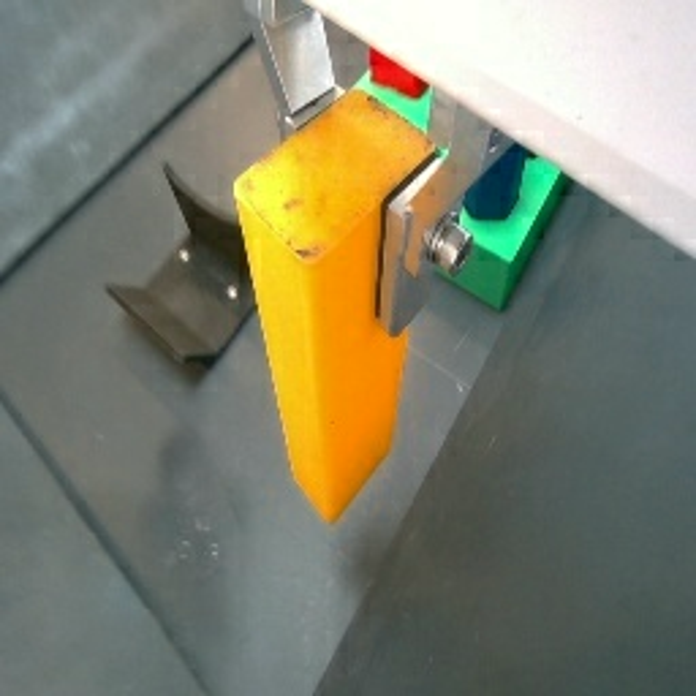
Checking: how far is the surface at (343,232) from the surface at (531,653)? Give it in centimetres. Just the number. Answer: 16.1
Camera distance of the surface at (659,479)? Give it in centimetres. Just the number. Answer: 18.1
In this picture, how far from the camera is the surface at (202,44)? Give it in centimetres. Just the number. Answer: 61.2
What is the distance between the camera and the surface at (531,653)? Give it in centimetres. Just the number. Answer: 17.8
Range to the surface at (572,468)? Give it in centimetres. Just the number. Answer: 22.0
